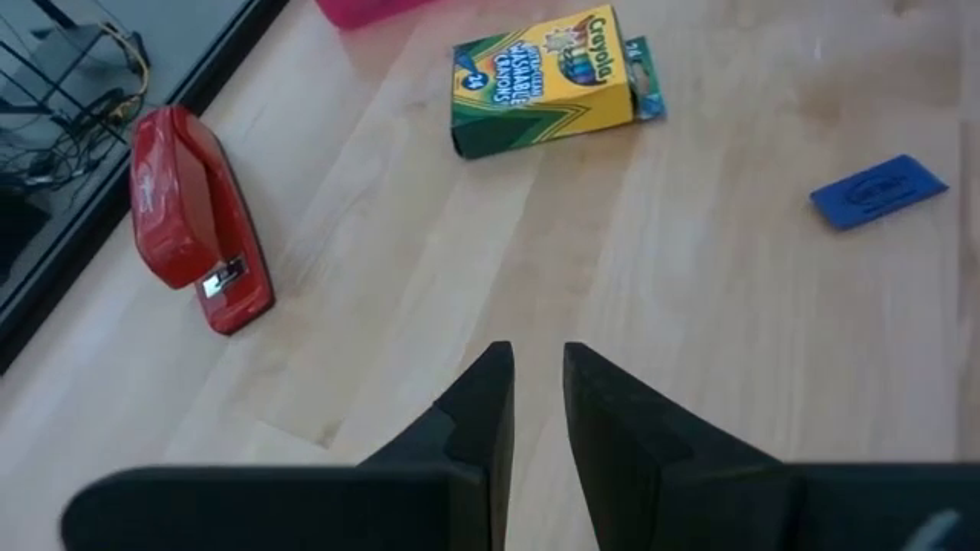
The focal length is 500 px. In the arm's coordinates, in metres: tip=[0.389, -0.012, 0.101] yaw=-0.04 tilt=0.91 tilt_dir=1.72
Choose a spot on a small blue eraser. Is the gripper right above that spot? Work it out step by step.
Small blue eraser: pixel (896, 184)
Where the gripper would land: (582, 460)
Error right in the image ≈ 0.145 m
Error up in the image ≈ 0.104 m
Image right, in the arm's axes = (cos(yaw), sin(yaw)) = (cos(-0.04), sin(-0.04)) = (0.999, -0.040)
Image up, in the arm's axes = (-sin(yaw), cos(yaw)) = (0.040, 0.999)
Move = error right × image right + error up × image up = 0.145 × (0.999, -0.040) + 0.104 × (0.040, 0.999) = (0.149, 0.098) m
Goal = tip + move = (0.389, -0.012) + (0.149, 0.098) = (0.538, 0.086) m
Length of the move = √(0.149² + 0.098²) = 0.178 m
Lined up (within 0.02 m)? 0.178 ≥ 0.02, so no
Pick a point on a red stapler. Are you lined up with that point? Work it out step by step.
Red stapler: pixel (199, 247)
Where the gripper would land: (582, 460)
Error right in the image ≈ -0.178 m
Error up in the image ≈ 0.103 m
Image right, in the arm's axes = (cos(yaw), sin(yaw)) = (cos(-0.04), sin(-0.04)) = (0.999, -0.040)
Image up, in the arm's axes = (-sin(yaw), cos(yaw)) = (0.040, 0.999)
Move = error right × image right + error up × image up = -0.178 × (0.999, -0.040) + 0.103 × (0.040, 0.999) = (-0.174, 0.110) m
Goal = tip + move = (0.389, -0.012) + (-0.174, 0.110) = (0.215, 0.098) m
Length of the move = √((-0.174)² + 0.110²) = 0.206 m
Lined up (within 0.02 m)? 0.206 ≥ 0.02, so no
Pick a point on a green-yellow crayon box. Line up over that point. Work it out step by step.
Green-yellow crayon box: pixel (553, 81)
Where the gripper would land: (582, 460)
Error right in the image ≈ 0.004 m
Error up in the image ≈ 0.190 m
Image right, in the arm's axes = (cos(yaw), sin(yaw)) = (cos(-0.04), sin(-0.04)) = (0.999, -0.040)
Image up, in the arm's axes = (-sin(yaw), cos(yaw)) = (0.040, 0.999)
Move = error right × image right + error up × image up = 0.004 × (0.999, -0.040) + 0.190 × (0.040, 0.999) = (0.012, 0.190) m
Goal = tip + move = (0.389, -0.012) + (0.012, 0.190) = (0.401, 0.178) m
Length of the move = √(0.012² + 0.190²) = 0.190 m
Lined up before moving (within 0.02 m)? 0.190 ≥ 0.02, so no
